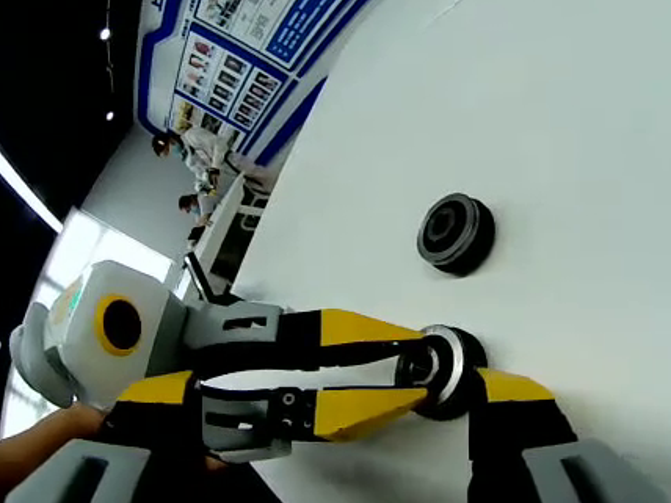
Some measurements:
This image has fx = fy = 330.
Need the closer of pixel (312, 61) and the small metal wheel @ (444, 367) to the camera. small metal wheel @ (444, 367)
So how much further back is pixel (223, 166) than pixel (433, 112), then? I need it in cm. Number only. 199.0
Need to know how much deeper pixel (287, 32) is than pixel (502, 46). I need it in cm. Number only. 194.0
